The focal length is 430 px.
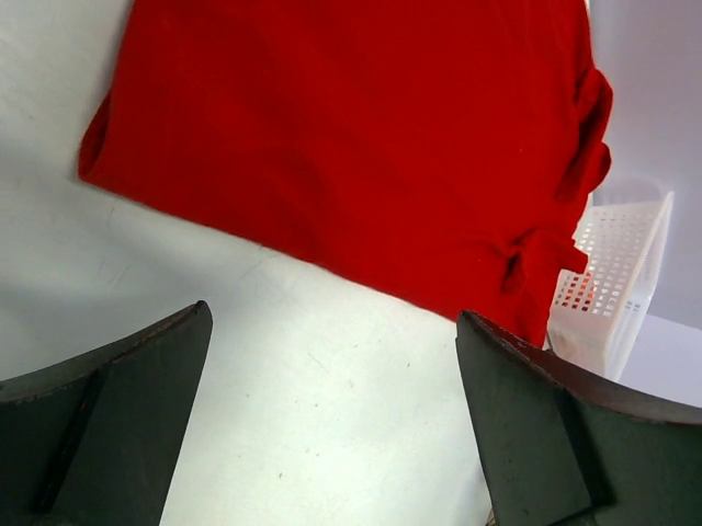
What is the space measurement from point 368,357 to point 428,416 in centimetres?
16.2

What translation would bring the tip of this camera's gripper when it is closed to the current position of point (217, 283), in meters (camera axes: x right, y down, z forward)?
(-0.057, -0.009, 0.054)

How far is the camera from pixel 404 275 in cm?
32.1

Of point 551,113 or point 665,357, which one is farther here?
point 665,357

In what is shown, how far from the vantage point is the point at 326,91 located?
216 millimetres

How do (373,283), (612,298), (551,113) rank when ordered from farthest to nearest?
(612,298) → (551,113) → (373,283)

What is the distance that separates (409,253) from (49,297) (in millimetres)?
227

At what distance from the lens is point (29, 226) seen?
0.14 m

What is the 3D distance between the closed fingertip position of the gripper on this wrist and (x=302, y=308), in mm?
106

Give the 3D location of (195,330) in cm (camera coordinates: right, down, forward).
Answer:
(-4.8, 2.0, 13.5)

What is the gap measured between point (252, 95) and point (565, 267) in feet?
1.60

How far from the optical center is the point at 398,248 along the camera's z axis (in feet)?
1.00

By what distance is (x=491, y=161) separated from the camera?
0.38m

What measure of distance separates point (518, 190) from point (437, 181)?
159 mm

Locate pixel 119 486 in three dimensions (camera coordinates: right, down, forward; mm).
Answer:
(-50, 48, 92)

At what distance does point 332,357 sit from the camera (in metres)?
0.29

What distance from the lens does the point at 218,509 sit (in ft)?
0.82

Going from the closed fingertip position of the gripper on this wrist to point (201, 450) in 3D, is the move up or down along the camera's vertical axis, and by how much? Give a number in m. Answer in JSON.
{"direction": "down", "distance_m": 0.081}

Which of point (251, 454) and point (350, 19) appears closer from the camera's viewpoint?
point (350, 19)

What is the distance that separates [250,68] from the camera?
182 millimetres

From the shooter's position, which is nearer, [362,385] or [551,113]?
[362,385]

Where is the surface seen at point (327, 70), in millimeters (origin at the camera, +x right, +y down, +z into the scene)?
(-11, -97, 213)

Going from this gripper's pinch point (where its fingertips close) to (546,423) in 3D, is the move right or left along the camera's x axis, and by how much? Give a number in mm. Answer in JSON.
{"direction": "right", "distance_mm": 43}

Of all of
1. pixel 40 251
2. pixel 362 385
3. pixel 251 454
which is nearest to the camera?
pixel 40 251

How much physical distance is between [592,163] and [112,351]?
1.823ft

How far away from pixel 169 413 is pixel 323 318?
0.515 ft

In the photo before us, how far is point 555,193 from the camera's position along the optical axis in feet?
1.68
